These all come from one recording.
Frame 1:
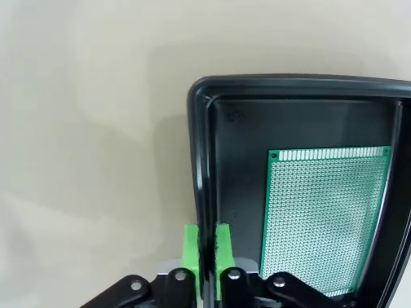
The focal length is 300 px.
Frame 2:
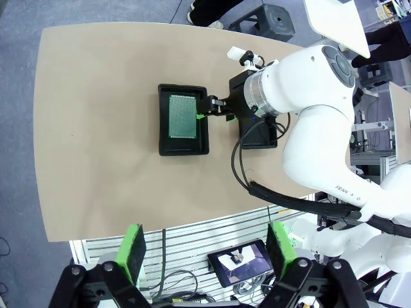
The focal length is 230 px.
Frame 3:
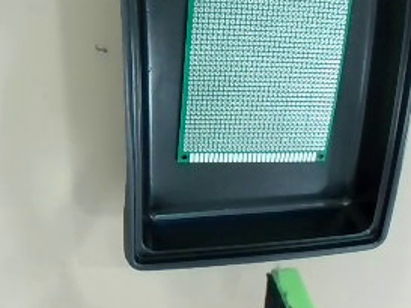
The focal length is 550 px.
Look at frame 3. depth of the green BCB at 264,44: 0.252 m.
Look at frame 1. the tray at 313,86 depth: 0.114 m.
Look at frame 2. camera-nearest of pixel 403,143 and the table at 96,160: The table at 96,160.
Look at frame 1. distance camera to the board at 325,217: 0.171 m.
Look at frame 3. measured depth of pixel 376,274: 0.341 m.
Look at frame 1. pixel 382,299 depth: 0.169 m.
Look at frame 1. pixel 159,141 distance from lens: 0.152 m.
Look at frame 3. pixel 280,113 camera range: 0.270 m.
